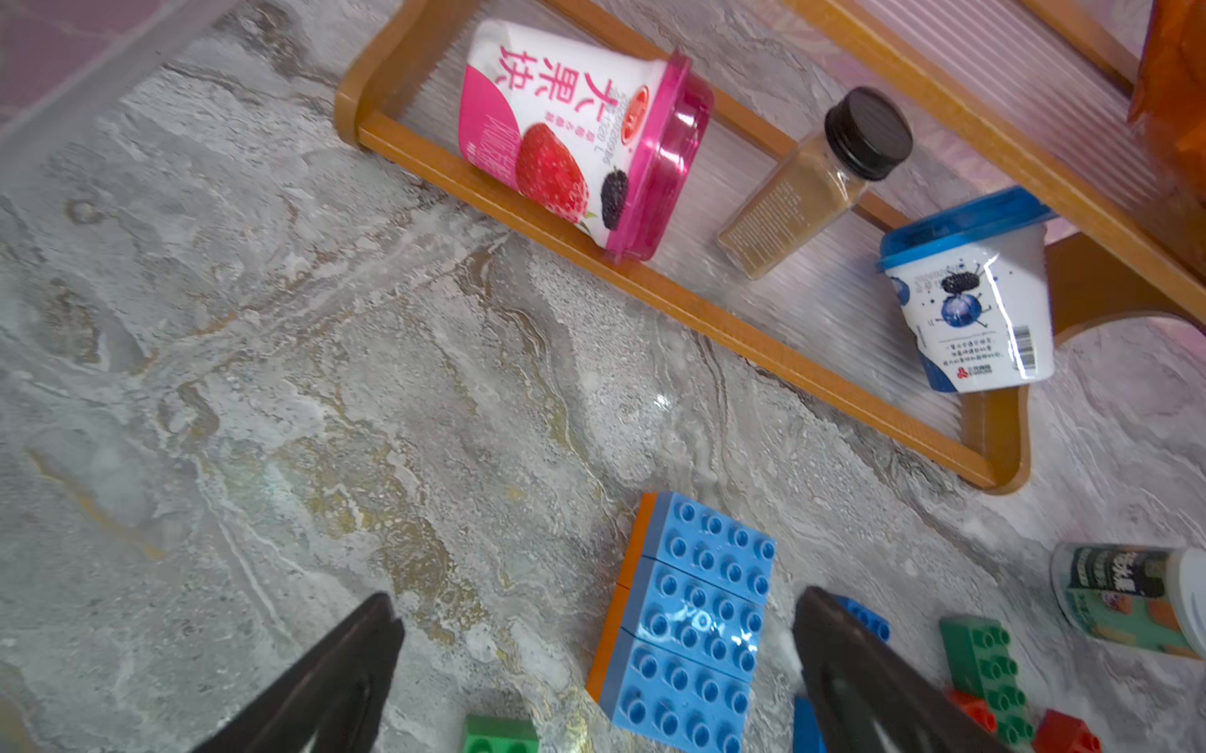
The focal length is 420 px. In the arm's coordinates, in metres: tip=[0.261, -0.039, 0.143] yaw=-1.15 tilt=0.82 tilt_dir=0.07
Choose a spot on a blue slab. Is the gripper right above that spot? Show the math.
Blue slab: pixel (697, 539)
Spot straight below the gripper: (505, 551)
Gap right in the image ≈ 0.087 m
Gap up in the image ≈ 0.006 m
Image right, in the arm's axes = (cos(yaw), sin(yaw)) = (cos(-1.15), sin(-1.15)) = (0.408, -0.913)
Image up, in the arm's axes = (-sin(yaw), cos(yaw)) = (0.913, 0.408)
Move = gap right · image right + gap up · image up = 0.087 · (0.408, -0.913) + 0.006 · (0.913, 0.408) = (0.041, -0.077) m
New position = tip + move = (0.261, -0.039) + (0.041, -0.077) = (0.302, -0.116) m
Distance to move = √(0.041² + (-0.077)²) = 0.087 m
Lined up (within 0.02 m)? 0.087 ≥ 0.02, so no
